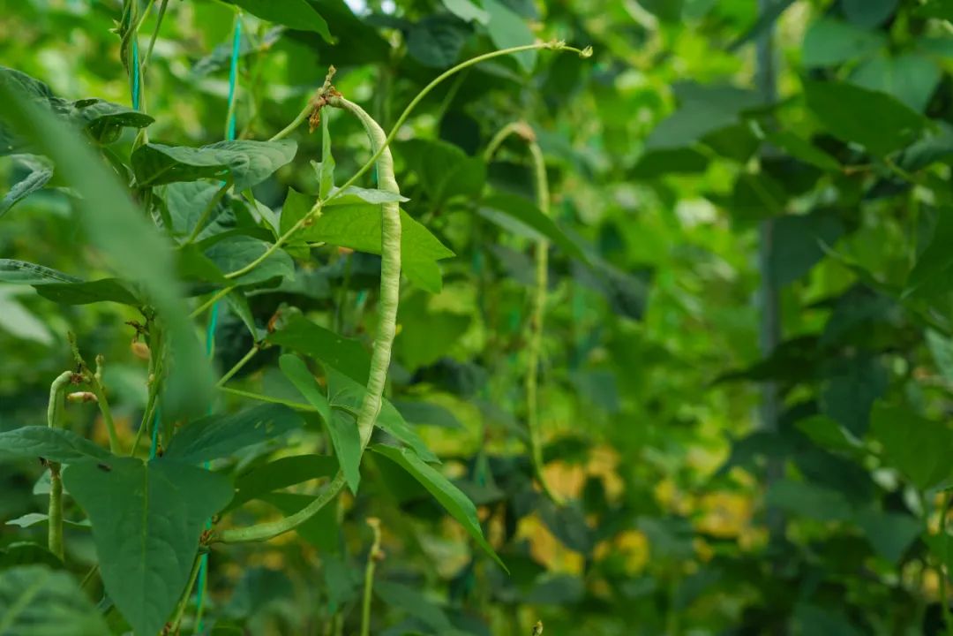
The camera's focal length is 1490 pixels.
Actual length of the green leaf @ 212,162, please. 10.5cm
